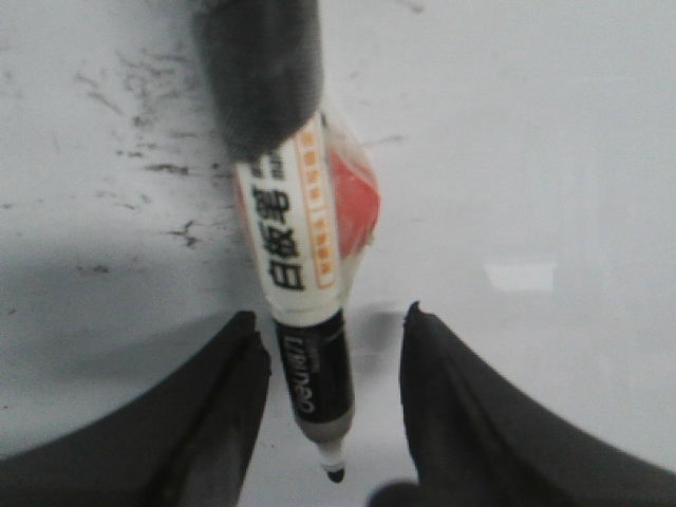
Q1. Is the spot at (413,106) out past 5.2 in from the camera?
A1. No

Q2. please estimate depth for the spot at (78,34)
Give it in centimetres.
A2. 9.5 cm

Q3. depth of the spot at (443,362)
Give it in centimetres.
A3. 9.3 cm

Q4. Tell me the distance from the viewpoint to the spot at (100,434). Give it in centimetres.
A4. 6.9 cm

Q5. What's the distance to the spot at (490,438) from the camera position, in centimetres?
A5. 7.2 cm

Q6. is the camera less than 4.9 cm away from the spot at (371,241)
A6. No

